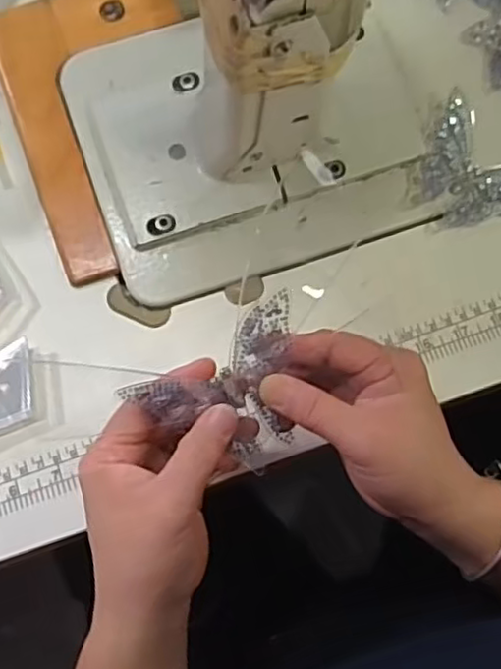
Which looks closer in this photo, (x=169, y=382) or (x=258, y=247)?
(x=169, y=382)

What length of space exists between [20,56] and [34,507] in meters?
0.287

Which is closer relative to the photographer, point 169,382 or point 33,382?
point 169,382

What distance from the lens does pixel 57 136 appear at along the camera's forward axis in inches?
17.38

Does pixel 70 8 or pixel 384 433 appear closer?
pixel 384 433

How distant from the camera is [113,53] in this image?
44.8cm

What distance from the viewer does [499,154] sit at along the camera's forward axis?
1.485 ft

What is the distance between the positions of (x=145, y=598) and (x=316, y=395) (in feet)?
0.410

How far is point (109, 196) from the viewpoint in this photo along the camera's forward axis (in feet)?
1.420

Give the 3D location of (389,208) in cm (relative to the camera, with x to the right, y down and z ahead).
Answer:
(9.0, -8.2, 43.3)

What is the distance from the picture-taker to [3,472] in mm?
395

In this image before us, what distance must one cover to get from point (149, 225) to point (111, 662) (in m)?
0.248

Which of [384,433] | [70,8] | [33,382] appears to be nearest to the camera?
[384,433]

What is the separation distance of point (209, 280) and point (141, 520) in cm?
16.9

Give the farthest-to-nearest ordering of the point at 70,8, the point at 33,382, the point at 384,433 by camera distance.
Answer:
the point at 70,8
the point at 33,382
the point at 384,433

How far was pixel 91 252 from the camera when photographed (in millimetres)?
428

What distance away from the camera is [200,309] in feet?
1.385

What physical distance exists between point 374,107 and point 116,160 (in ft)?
0.562

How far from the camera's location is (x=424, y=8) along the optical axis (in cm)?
45.4

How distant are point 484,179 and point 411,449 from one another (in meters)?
0.207

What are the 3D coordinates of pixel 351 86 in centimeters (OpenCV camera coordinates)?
(6.7, -16.3, 44.5)

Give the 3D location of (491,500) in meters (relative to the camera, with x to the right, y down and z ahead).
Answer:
(0.122, 0.084, 0.329)

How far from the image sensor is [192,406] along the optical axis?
1.090 ft
